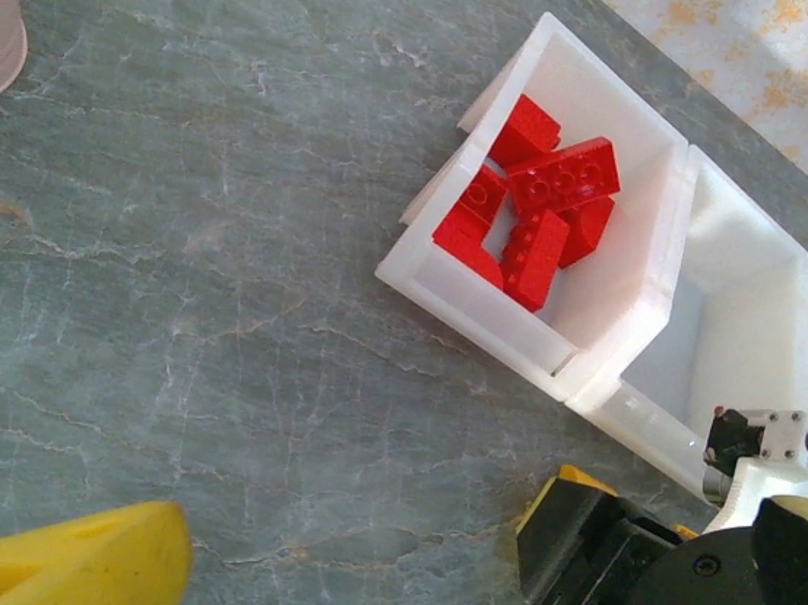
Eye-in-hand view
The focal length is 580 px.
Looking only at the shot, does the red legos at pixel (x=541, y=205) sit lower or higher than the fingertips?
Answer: higher
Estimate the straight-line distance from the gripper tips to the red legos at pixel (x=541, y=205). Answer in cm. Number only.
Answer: 28
